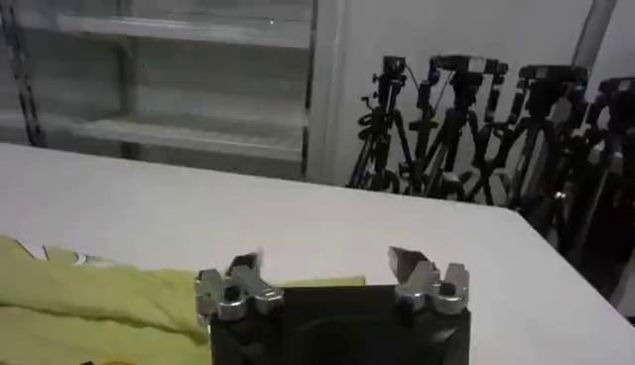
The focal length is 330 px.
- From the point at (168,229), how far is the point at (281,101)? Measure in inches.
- It's about 42.1 inches.
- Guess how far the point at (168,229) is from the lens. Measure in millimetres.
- The camera is 457 millimetres from the point at (168,229).
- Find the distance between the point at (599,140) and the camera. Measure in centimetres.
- Maybe 112.5 centimetres.
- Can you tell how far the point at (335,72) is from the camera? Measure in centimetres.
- Depth: 150.5 centimetres.
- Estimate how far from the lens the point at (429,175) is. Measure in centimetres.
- I'd estimate 119.4 centimetres.
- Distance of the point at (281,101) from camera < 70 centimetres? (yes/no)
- No.
